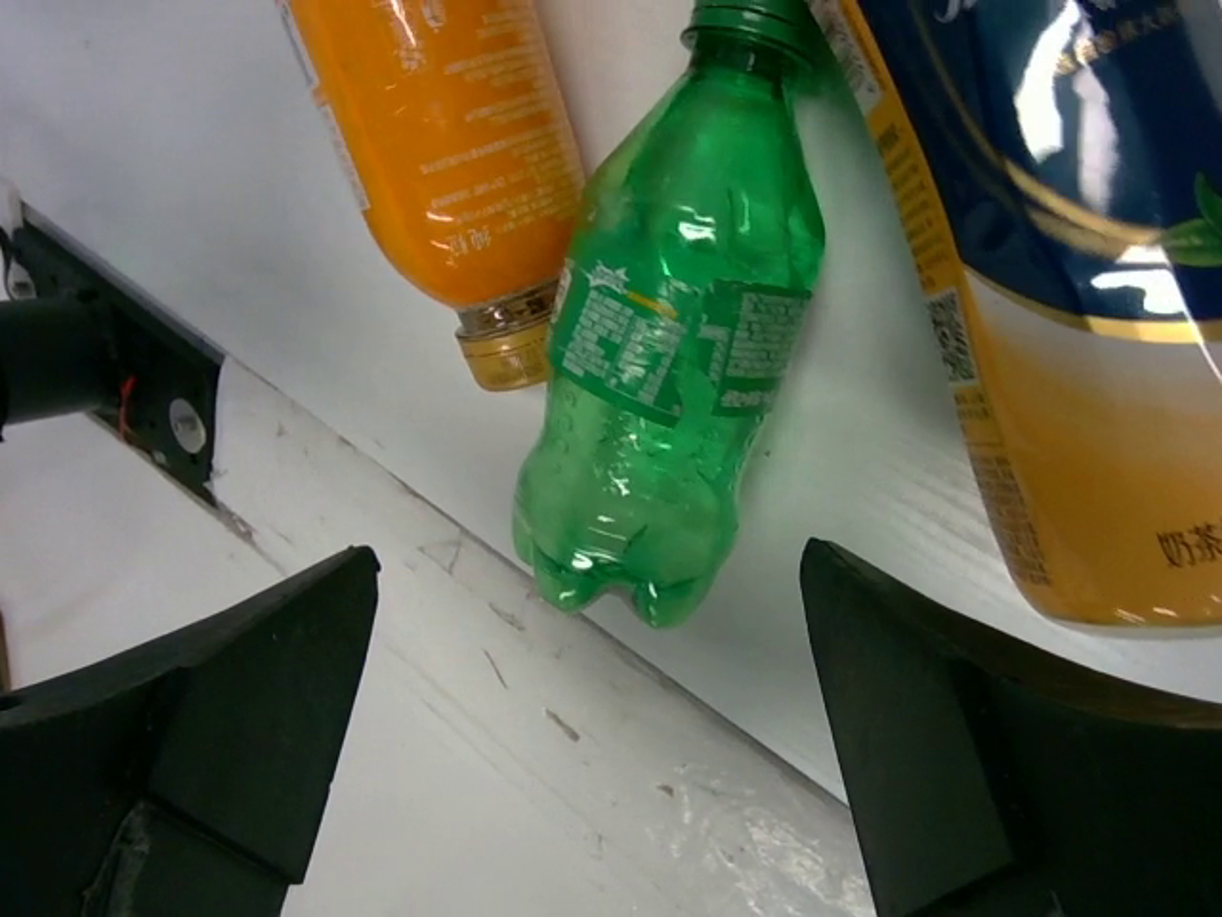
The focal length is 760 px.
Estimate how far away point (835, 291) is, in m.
0.20
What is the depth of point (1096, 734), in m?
0.06
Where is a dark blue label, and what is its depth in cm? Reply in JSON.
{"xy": [1066, 119], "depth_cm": 11.5}
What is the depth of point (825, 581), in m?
0.13
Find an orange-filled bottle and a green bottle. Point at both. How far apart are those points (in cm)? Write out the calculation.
Orange-filled bottle: pixel (440, 100), depth ≈ 18.1 cm
Green bottle: pixel (697, 243), depth ≈ 16.5 cm
Offset in the image plane ≈ 7.2 cm
Depth offset = 18.1 − 16.5 = 1.6 cm
Straight-line distance = √(offset in the image plane² + depth offset²) = √(7.2² + 1.6²) = 7.4 cm
